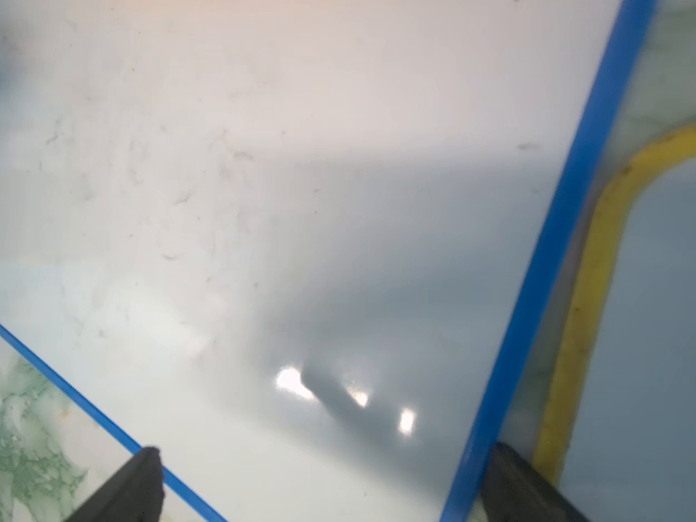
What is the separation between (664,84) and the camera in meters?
0.083

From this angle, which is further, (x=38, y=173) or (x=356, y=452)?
(x=38, y=173)

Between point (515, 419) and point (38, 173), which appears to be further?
point (38, 173)

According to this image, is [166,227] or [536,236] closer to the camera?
[536,236]

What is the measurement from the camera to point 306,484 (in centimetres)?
12.0

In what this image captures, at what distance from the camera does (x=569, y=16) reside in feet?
0.282

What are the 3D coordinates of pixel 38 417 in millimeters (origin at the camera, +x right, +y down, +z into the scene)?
(-166, 78, 180)

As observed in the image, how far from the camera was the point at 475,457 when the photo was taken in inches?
4.00

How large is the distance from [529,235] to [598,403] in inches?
1.52

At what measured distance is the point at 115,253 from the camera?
144 mm

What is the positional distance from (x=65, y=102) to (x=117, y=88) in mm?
35

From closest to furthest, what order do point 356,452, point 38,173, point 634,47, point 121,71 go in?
point 634,47
point 356,452
point 121,71
point 38,173

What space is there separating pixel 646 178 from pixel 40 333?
0.240m

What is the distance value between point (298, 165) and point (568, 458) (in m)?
0.098

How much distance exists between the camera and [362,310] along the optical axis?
4.27 inches

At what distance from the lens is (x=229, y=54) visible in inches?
4.55

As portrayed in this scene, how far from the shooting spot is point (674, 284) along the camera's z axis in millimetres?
85

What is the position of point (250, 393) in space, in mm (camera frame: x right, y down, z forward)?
(-34, 43, 125)

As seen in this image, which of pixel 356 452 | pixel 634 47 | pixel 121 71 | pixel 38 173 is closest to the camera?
pixel 634 47

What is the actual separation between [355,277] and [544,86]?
61 mm

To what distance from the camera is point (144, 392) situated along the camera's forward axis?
145mm

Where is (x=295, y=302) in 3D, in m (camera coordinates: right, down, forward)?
(-0.017, 0.012, 0.116)
